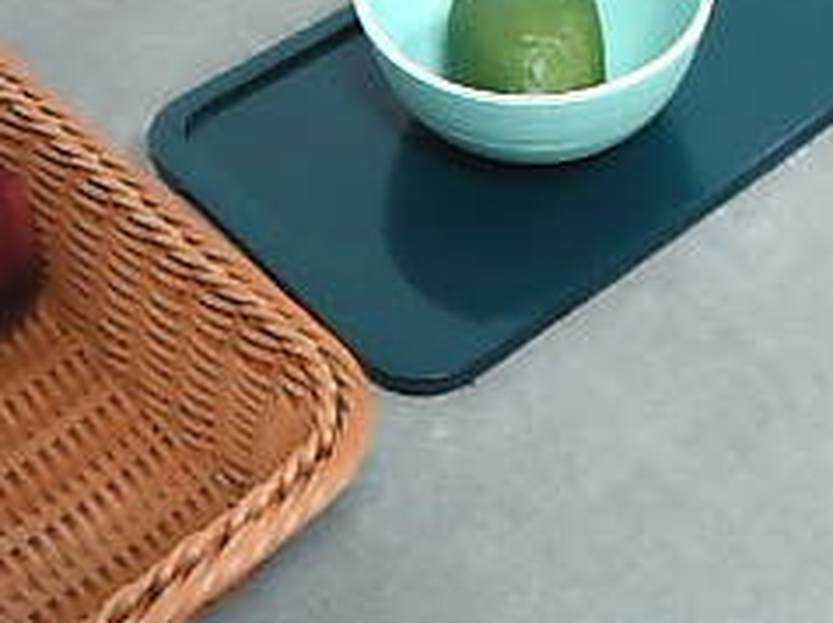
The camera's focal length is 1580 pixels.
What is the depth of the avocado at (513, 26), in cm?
52.3
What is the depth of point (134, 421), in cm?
46.9
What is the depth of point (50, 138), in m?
0.47
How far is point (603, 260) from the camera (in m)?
0.51
